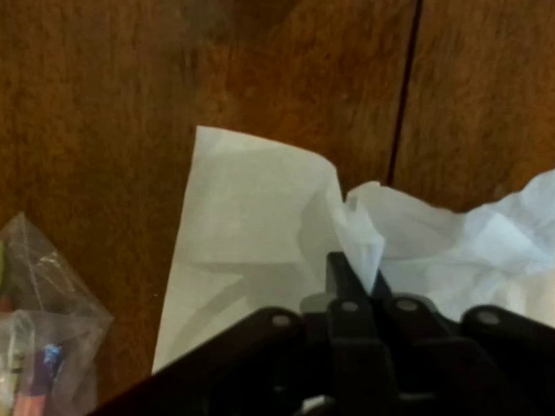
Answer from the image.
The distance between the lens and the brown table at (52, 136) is 0.18 m.
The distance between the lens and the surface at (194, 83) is 0.17 m.
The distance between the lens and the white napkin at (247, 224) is 0.19 m.
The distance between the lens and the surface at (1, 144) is 0.18 m.
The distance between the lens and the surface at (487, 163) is 0.18 m.
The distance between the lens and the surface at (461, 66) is 0.17 m.
